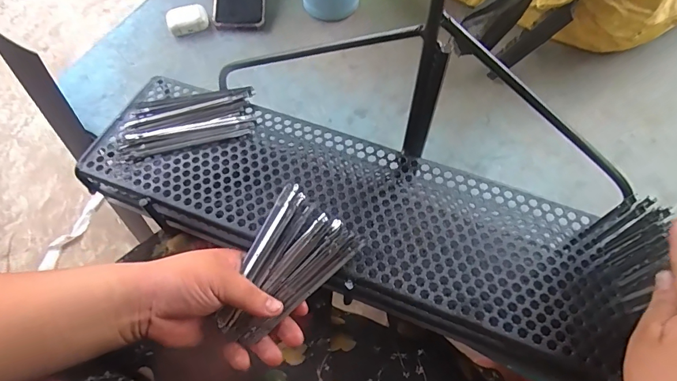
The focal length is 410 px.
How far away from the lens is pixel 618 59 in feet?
1.89

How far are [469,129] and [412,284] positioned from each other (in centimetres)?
26.0

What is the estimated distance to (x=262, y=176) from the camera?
40.9cm

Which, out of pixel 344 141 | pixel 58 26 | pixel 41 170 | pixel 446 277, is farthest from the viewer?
pixel 58 26

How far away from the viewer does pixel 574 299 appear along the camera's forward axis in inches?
13.59

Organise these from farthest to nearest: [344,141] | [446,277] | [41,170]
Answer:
[41,170], [344,141], [446,277]

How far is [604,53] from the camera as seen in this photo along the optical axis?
0.58 meters

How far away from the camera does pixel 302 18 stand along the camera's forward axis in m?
0.65

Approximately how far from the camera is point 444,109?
0.54 metres

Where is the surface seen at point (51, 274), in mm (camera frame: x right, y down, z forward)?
(-232, 68, 330)

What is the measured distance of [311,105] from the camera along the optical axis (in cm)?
56.3

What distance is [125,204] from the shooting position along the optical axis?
45.6 cm

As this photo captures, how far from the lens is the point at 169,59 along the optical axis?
24.02 inches

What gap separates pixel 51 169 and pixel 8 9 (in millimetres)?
597

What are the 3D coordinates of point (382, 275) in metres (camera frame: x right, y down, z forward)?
(0.038, 0.075, 0.359)

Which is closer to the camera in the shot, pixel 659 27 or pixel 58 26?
pixel 659 27

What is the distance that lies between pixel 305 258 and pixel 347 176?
9.5cm

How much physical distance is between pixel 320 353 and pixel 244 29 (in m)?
0.47

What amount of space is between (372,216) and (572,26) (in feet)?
1.32

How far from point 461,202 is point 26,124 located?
1187 millimetres

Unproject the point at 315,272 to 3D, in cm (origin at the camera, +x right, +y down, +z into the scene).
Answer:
(-2.0, 7.2, 35.7)

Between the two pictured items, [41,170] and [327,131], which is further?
[41,170]

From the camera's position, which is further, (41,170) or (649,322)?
(41,170)
